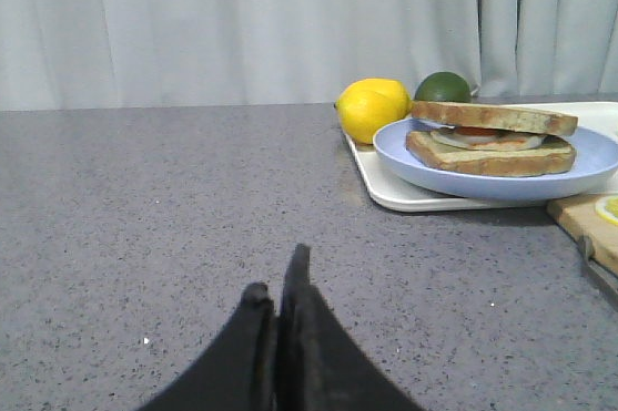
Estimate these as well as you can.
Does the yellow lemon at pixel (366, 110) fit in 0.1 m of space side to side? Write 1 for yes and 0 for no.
1
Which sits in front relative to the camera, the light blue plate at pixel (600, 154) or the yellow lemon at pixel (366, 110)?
light blue plate
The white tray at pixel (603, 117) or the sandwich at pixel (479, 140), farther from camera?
white tray
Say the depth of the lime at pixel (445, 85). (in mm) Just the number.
640
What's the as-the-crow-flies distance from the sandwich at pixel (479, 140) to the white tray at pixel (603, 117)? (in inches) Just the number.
11.0
